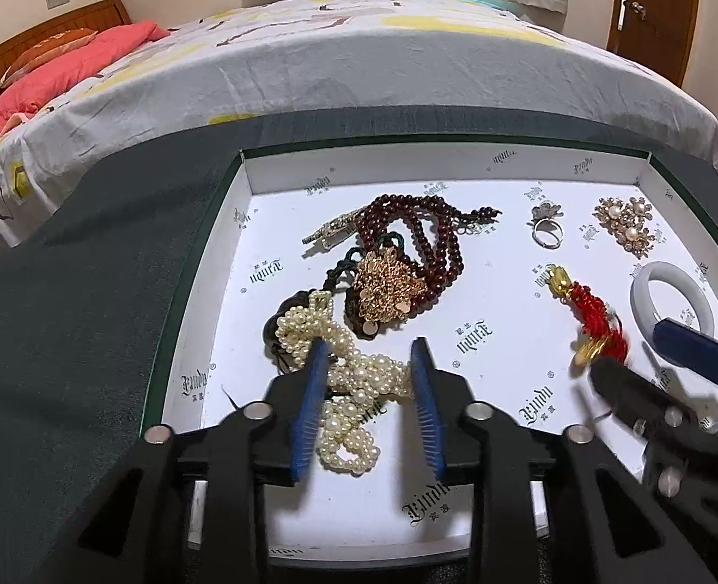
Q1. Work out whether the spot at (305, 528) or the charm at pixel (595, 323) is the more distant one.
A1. The charm at pixel (595, 323).

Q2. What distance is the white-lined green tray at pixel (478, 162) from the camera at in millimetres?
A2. Roughly 202 millimetres.

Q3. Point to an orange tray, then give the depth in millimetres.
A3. Not found.

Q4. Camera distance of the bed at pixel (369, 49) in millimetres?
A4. Roughly 308 millimetres.

